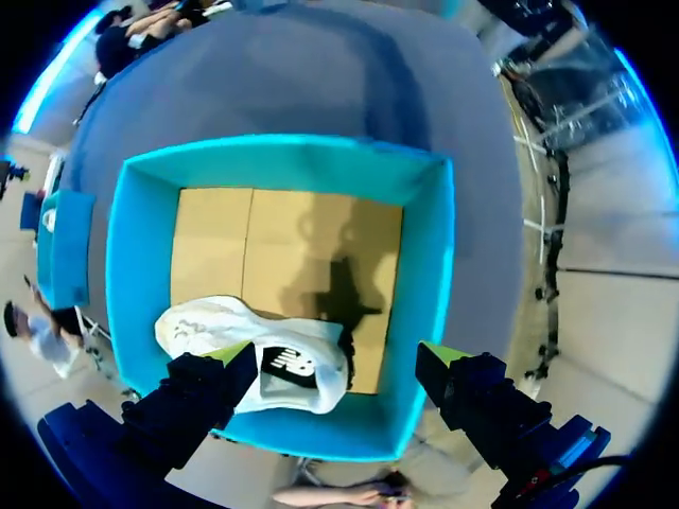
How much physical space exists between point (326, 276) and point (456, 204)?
220 millimetres

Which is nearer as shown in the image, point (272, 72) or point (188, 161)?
point (188, 161)

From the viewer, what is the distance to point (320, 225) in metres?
0.295

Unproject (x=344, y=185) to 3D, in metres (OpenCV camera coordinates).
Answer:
(0.008, -0.088, 0.256)

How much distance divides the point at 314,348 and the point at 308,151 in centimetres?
18.8

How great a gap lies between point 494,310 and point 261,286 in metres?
0.364

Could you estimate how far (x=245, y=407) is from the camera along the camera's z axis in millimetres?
197

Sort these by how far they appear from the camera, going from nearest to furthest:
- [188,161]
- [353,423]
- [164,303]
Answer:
1. [188,161]
2. [353,423]
3. [164,303]

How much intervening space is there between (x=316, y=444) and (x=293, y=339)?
0.130 metres

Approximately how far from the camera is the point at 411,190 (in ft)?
0.766

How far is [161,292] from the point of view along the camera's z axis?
0.279 m

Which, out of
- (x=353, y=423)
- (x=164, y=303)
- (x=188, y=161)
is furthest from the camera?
(x=164, y=303)

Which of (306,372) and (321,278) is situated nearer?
(306,372)

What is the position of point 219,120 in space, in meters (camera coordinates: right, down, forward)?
(-0.213, -0.250, 0.304)

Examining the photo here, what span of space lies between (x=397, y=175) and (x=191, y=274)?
0.322 metres

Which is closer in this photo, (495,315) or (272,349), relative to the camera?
(272,349)

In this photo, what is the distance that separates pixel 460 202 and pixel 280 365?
343mm

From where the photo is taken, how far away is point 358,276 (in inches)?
11.57

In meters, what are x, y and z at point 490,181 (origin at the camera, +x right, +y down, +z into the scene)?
(0.255, -0.129, 0.294)

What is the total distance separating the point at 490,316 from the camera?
0.294 m

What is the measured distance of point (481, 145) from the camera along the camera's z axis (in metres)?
0.294

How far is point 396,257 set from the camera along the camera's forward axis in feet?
0.962

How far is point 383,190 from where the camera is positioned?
0.251m
